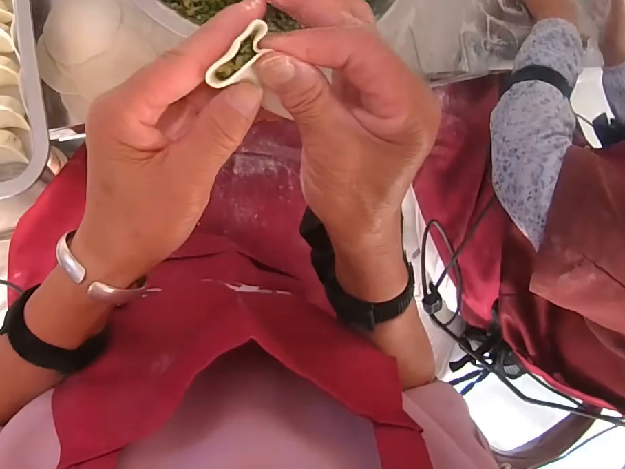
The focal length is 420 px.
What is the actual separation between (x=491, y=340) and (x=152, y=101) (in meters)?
0.548

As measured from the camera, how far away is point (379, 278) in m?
0.246

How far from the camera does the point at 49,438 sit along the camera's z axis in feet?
0.587

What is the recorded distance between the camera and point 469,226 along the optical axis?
1.688ft

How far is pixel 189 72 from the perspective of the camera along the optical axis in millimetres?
160

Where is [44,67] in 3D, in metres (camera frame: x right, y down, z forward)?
(-0.225, -0.145, 0.289)

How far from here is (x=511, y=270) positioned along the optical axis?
445mm

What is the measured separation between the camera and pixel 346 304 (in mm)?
282

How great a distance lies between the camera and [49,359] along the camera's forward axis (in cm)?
20.8

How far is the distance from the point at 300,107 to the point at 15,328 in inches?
7.82

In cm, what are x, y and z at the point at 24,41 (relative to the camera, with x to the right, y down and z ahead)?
(-21.3, -15.0, 24.3)

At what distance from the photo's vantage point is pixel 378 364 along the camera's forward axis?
0.264 metres

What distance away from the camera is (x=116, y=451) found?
0.560 ft

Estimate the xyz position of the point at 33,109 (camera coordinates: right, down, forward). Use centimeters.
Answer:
(-20.8, -9.5, 25.9)
